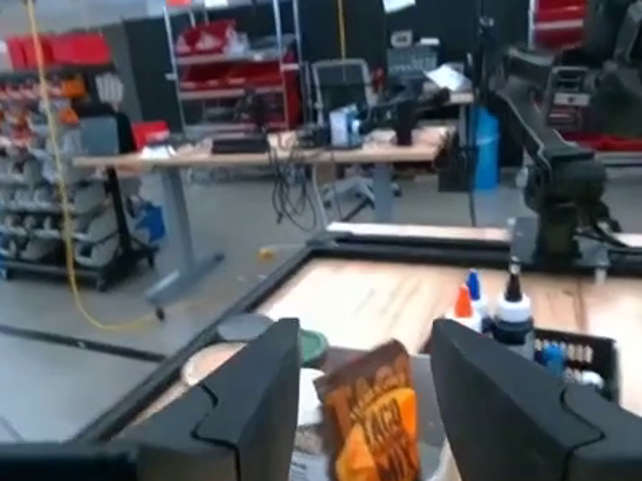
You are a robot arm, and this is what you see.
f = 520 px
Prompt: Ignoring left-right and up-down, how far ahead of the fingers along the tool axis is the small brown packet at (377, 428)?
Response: 17.4 cm along the approach axis.

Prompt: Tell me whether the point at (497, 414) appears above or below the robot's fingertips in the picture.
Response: The point at (497, 414) appears below the robot's fingertips in the picture.

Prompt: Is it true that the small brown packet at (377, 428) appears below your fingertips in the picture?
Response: Yes.

